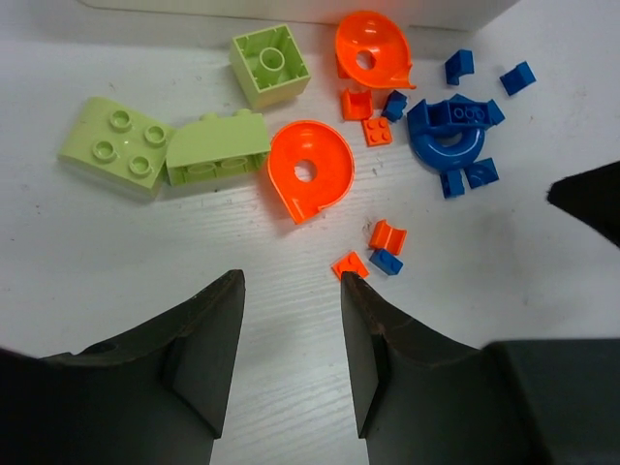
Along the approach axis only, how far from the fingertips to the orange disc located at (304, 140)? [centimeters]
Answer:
Something like 8.6 cm.
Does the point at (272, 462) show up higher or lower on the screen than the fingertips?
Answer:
The point at (272, 462) is lower in the picture.
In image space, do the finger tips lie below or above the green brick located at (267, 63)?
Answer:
In the 2D image, the finger tips are below the green brick located at (267, 63).
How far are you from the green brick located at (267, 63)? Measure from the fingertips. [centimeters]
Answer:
Looks like 12.3 cm.
